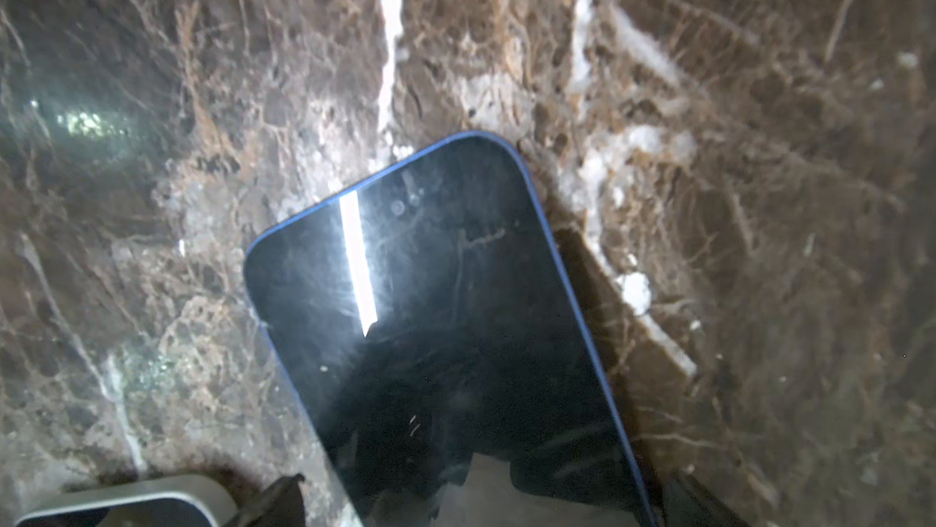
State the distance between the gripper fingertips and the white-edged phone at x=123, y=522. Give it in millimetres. 101 millimetres, roughly.
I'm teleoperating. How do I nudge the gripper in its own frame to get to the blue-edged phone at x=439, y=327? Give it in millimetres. Shift 9 millimetres left, 37 millimetres up and 15 millimetres forward.
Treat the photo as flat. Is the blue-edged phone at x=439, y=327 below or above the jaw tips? In the photo, the blue-edged phone at x=439, y=327 is above the jaw tips.
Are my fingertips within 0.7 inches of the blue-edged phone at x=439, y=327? Nope.
